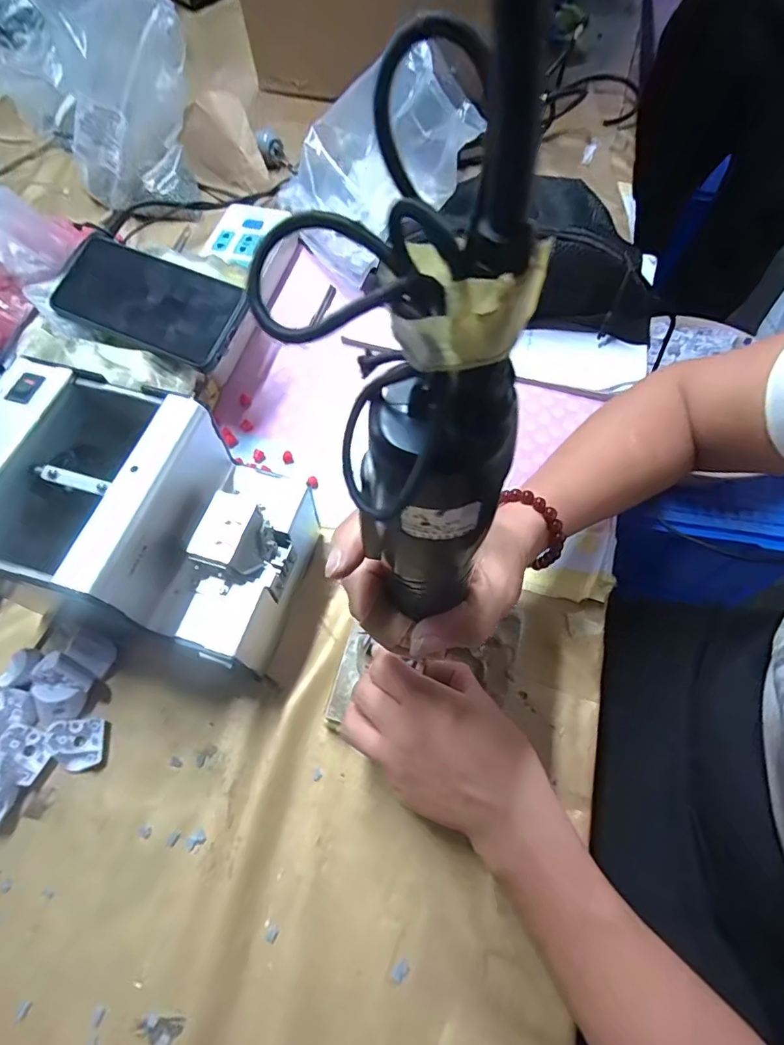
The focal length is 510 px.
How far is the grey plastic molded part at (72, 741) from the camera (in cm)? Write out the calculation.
Edges: (43, 742), (108, 742)
True size parallel to the image plane: about 4.2 cm
Size in pixels = 108 - 43 = 65 px
Distance = focal length * true size / size in pixels = 510 * 4.2 / 65 = 33.0 cm
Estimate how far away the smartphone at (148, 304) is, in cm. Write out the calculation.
Edges: (66, 271), (234, 334)
True size parallel to the image plane: about 14.6 cm
Size in pixels = sqrt((234 - 66)^2 + (334 - 271)^2) = 179 px
Distance = focal length * true size / size in pixels = 510 * 14.6 / 179 = 41.6 cm
